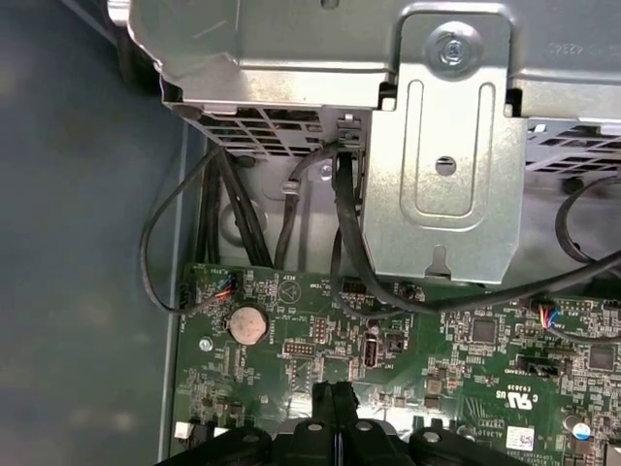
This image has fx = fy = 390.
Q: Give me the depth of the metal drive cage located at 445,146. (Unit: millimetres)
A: 121 mm
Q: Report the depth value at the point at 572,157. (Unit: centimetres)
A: 16.7 cm
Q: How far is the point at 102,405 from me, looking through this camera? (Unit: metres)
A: 0.154 m
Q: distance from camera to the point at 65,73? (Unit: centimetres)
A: 12.2 cm
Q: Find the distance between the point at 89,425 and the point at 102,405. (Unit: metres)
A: 0.009 m
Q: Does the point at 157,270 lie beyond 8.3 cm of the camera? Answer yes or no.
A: Yes
